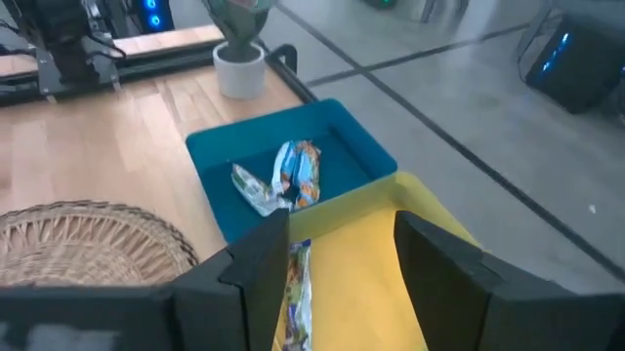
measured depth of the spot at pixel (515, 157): 1.9 m
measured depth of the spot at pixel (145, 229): 0.4 m
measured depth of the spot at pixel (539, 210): 1.6 m
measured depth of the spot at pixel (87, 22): 0.5 m
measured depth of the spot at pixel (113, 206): 0.4 m
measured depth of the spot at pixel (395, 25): 3.1 m
